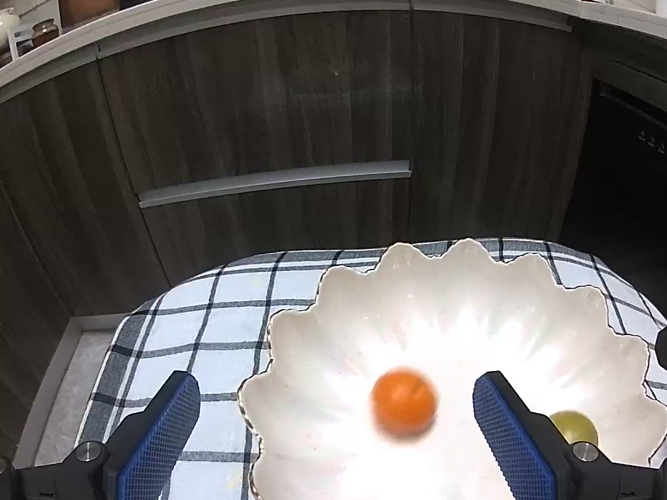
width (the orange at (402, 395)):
43 millimeters
